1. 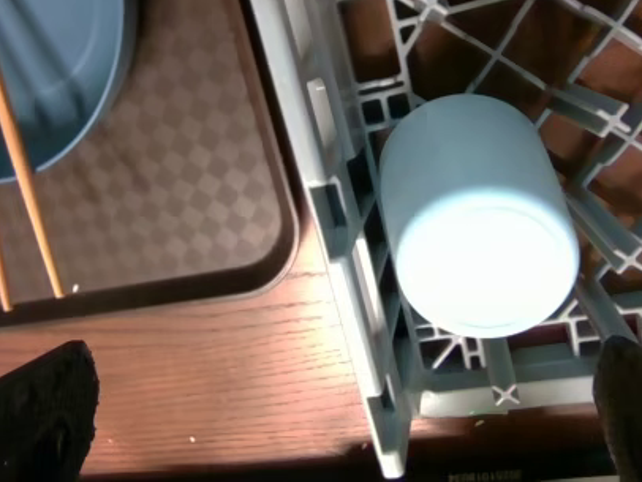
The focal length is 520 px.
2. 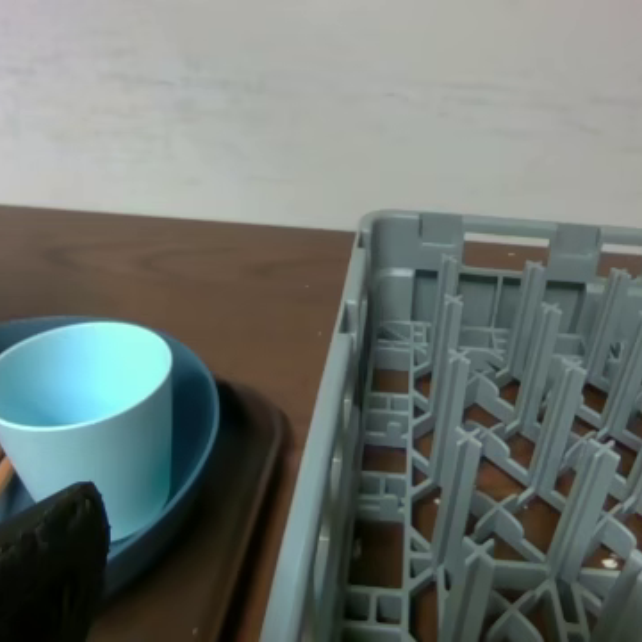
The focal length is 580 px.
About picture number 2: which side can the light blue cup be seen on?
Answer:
Left.
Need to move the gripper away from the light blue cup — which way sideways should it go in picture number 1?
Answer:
Left.
